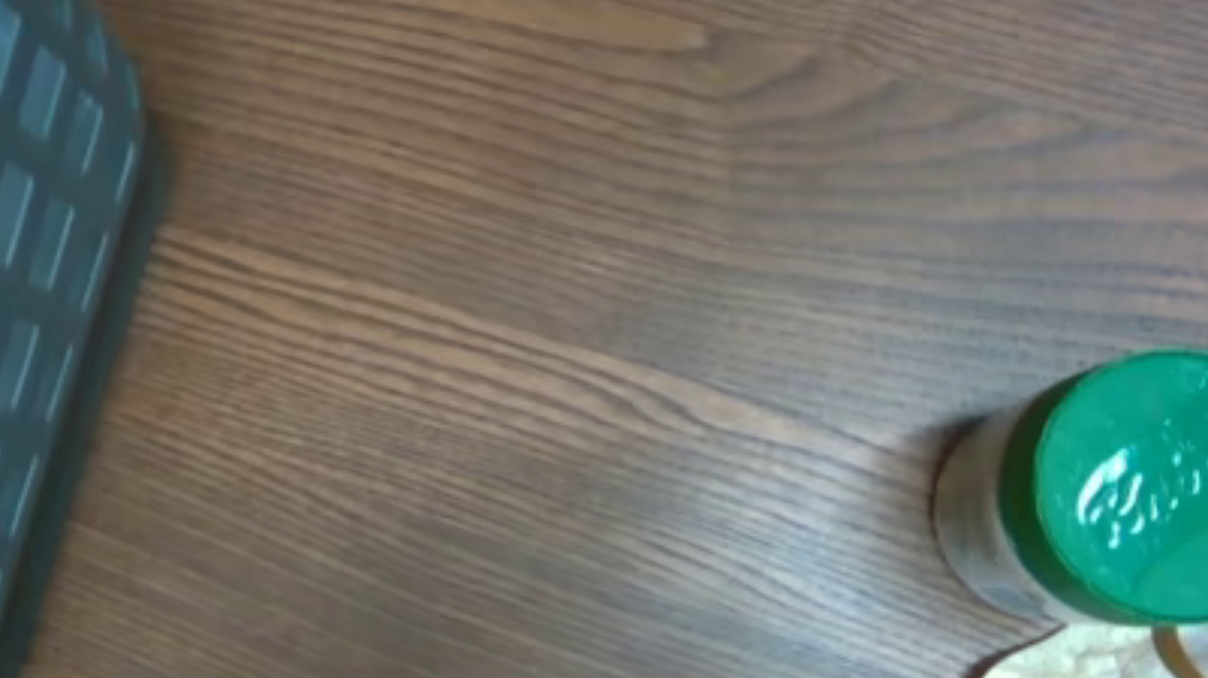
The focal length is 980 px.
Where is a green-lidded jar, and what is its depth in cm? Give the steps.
Location: (1128, 507)
Edge pixels: (1131, 357), (1131, 622)
Apparent span = 622 - 357 = 265 px
Actual span ≈ 6.3 cm
Distance from the camera = focal length · actual span / apparent span = 980 · 6.3 / 265 = 23.3 cm
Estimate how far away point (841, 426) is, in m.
0.320
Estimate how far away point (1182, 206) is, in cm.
31.6
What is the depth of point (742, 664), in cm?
31.4
